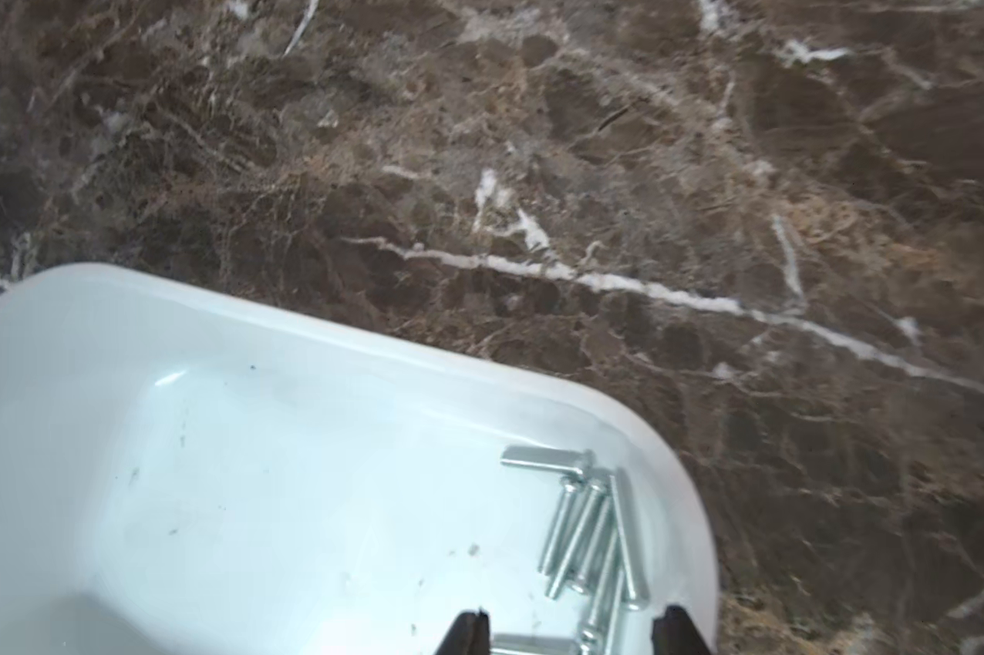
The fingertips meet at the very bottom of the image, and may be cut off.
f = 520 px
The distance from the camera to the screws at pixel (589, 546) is 19.2 centimetres.
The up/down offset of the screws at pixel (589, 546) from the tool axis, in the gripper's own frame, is 6.0 centimetres down.
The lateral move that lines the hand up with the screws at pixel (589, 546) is 0.9 centimetres right.
